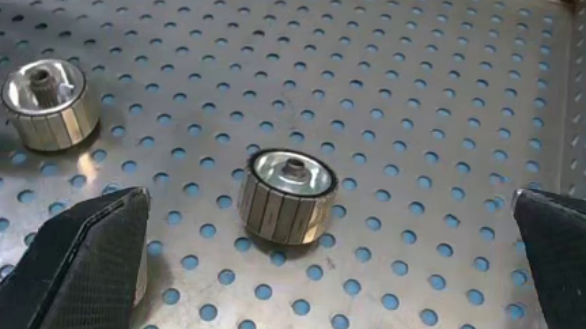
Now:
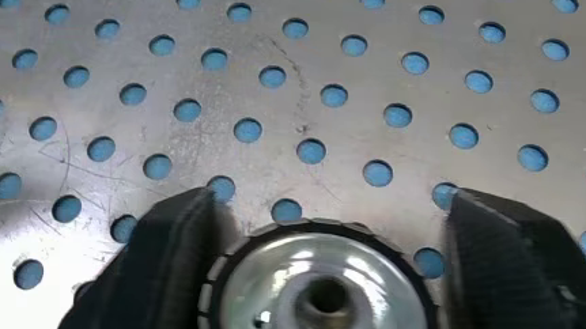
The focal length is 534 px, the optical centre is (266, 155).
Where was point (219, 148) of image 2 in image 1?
[238, 126]
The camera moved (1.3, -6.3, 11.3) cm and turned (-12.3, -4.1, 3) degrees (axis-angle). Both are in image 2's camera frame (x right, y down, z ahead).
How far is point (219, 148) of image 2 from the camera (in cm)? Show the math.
In image 1: (238, 126)
Lens distortion: small
Corrected for the turn = (238, 126) rotated by (12.3, 4.1, -3) degrees = (271, 9)
Shift in y = 9 - 148 = -139 px
Pixels from centre = 9 - 155 = -146 px
Depth = (focal length * move down - pixels from centre * move ahead) / shift = (534 * (-6.3) - (-146) * 11.3) / (-139) = (-3364.2 - (-1649.8)) / (-139) = -1714.4 / (-139) = 12.3 cm
